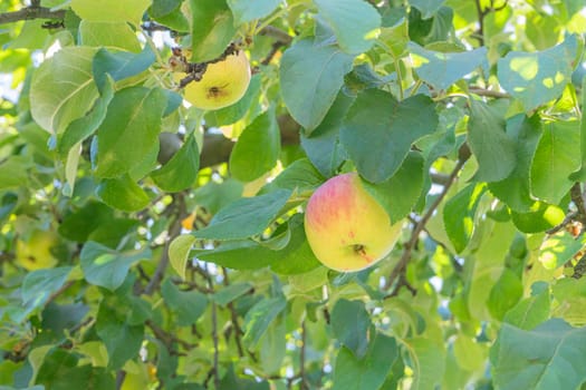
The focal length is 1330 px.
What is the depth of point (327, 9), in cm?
79.9
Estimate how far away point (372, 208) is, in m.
0.891
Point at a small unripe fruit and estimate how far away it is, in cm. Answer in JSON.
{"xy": [37, 251], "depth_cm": 142.4}
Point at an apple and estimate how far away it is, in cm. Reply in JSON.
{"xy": [348, 225], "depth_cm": 88.7}
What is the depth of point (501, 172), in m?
0.873
